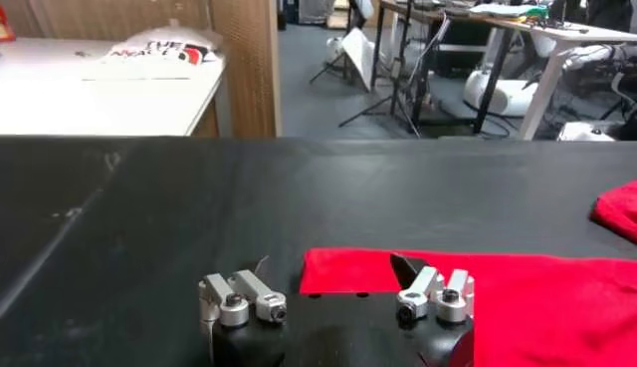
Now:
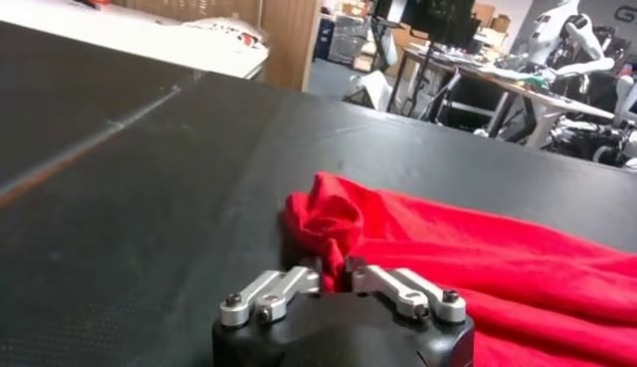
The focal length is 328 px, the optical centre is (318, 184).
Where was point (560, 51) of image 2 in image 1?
out of view
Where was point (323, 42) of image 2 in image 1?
[290, 5]
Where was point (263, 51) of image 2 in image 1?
[216, 63]
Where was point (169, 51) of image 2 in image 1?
[88, 109]
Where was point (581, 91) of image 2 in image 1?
[583, 5]
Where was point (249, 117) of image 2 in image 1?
[194, 241]
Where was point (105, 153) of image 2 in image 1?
out of view
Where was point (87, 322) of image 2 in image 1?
out of view
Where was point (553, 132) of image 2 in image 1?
[564, 65]
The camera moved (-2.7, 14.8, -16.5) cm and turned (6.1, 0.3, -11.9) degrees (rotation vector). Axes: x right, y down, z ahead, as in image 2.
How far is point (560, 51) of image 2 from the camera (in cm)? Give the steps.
In image 1: out of view, so can't triangulate
Estimated depth ≈ 246.0 cm
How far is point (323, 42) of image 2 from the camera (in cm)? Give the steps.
In image 1: (290, 5)
Lens distortion: small
Without the rotation = (290, 5) rotated by (-6.1, -0.3, 11.9) degrees = (322, 46)
Parallax in y = 46 - 42 = 4 px, too small to triangulate
Estimated depth ≈ 624.5 cm
